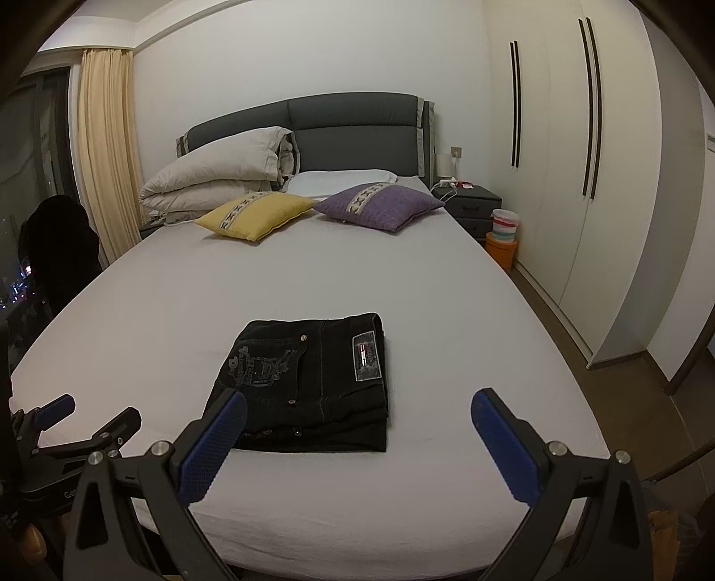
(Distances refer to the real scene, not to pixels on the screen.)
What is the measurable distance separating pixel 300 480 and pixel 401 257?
0.742 metres

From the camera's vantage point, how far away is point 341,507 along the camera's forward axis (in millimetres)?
287

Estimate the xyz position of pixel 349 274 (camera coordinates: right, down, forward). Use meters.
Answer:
(-0.020, -0.099, 0.813)

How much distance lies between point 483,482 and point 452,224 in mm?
1161

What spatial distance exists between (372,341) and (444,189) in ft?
6.532

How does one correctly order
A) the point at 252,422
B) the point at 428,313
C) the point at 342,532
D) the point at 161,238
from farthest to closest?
the point at 161,238 → the point at 428,313 → the point at 252,422 → the point at 342,532

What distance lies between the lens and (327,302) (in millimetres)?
692

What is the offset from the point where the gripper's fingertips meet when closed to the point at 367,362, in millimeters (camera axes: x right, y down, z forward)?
(17, 58, 331)

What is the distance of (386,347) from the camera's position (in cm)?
54.4

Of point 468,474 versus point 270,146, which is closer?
point 468,474

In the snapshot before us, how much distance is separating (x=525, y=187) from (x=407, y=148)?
1.027 meters

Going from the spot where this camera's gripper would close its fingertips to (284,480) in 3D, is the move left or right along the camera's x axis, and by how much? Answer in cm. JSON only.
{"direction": "left", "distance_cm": 10.2}

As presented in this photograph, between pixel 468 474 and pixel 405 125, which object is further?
pixel 405 125

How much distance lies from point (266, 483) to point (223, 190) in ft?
6.386

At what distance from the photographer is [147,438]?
1.140ft

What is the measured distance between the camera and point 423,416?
40.2cm

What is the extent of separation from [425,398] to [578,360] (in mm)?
1389

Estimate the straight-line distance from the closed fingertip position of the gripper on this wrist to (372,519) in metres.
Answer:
0.273

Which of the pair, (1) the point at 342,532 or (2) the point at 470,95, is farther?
(2) the point at 470,95

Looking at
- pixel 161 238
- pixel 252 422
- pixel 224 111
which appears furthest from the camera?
pixel 224 111

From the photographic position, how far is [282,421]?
38.5 cm

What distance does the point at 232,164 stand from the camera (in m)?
1.554

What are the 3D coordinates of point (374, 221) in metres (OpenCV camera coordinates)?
(0.076, -0.350, 1.084)

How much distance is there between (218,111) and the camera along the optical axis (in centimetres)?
186.7

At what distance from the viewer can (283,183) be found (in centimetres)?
188.9

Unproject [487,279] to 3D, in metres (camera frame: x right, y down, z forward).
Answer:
(0.398, -0.086, 0.760)

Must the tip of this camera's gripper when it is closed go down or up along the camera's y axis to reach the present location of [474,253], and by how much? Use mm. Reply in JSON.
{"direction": "up", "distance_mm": 233}
